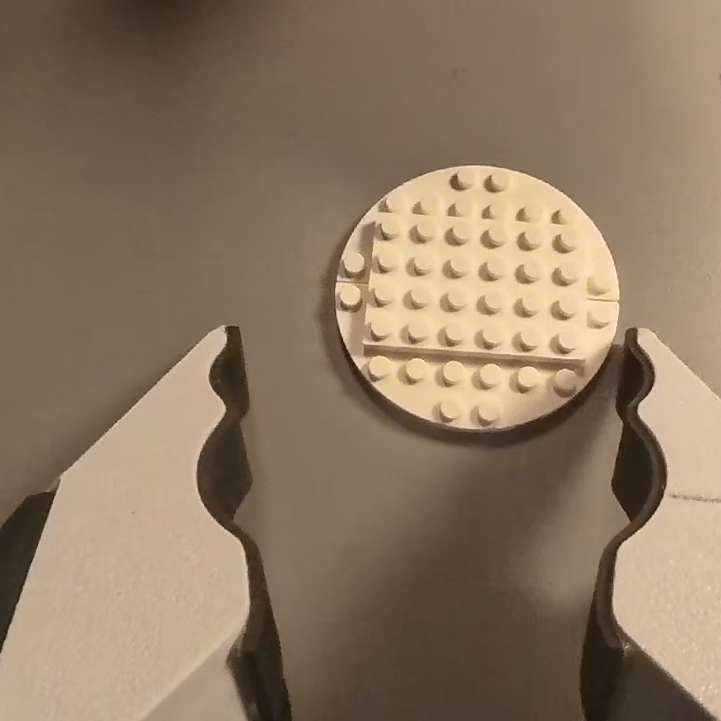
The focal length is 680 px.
Calculate the distance from the grey table at (64, 149) to the round tan studded plate at (480, 307). [cm]
11.0

the round tan studded plate at (480, 307) further than 22 centimeters from cam
Yes or no?
No.

When you look at this photo, can you tell me which of the two, the grey table at (64, 149) or the spot at pixel (535, 594), is positioned farther away from the camera that took it?
grey table at (64, 149)

how far apart the spot at pixel (535, 594) and the spot at pixel (121, 178)
[cm]
13.7

